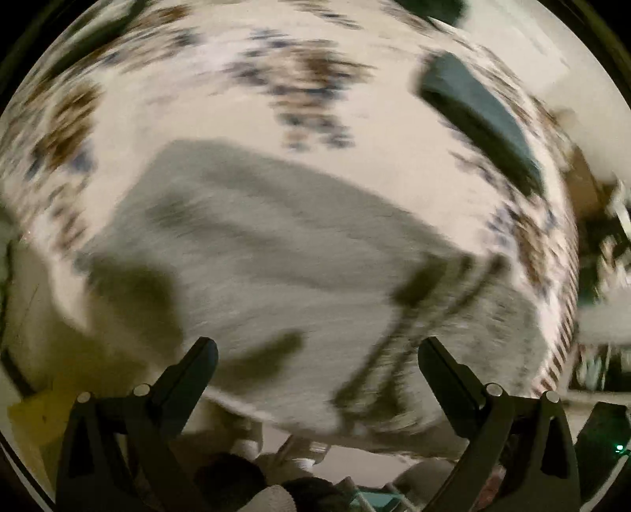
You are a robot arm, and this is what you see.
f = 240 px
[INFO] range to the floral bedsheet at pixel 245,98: 201 mm.
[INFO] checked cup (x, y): No checked cup in this image.
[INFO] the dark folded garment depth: 276 mm.
